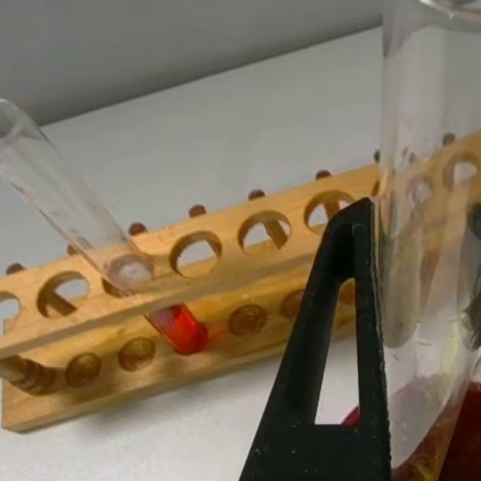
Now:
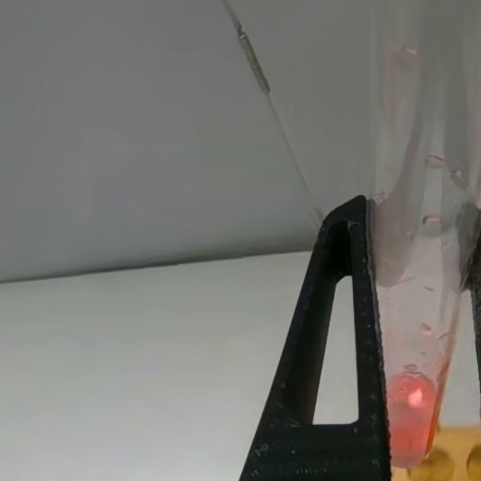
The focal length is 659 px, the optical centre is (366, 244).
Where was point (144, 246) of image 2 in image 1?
out of view
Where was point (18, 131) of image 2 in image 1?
out of view
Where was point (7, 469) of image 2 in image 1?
out of view
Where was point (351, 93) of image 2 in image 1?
out of view
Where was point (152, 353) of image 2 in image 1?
out of view
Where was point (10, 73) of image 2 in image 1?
out of view
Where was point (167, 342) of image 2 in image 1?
out of view
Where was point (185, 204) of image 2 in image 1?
out of view
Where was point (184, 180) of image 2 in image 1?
out of view
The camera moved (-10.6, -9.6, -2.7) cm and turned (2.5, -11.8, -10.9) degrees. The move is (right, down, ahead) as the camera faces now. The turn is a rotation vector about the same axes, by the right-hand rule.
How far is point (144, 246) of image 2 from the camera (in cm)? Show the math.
In image 1: out of view, so can't triangulate
Estimated depth: about 55.2 cm
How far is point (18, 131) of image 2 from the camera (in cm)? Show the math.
In image 1: out of view, so can't triangulate
Estimated depth: about 44.2 cm
